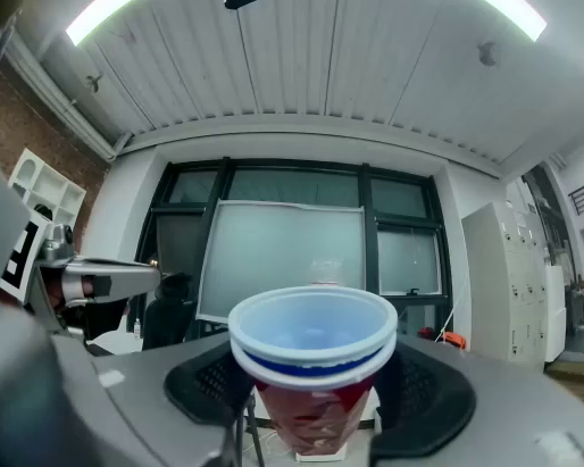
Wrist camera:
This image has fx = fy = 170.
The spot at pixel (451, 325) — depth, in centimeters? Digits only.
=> 112.3
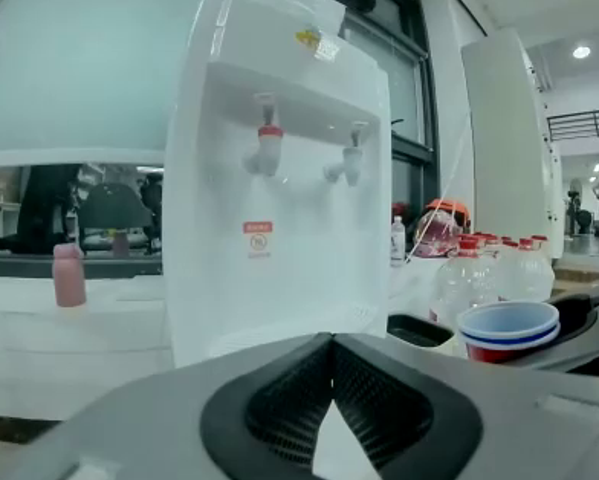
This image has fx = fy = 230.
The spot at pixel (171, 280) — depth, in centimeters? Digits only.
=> 18.9
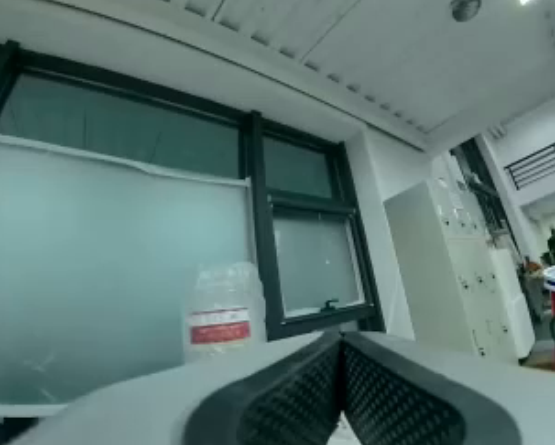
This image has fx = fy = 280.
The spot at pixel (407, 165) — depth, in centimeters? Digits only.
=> 256.5
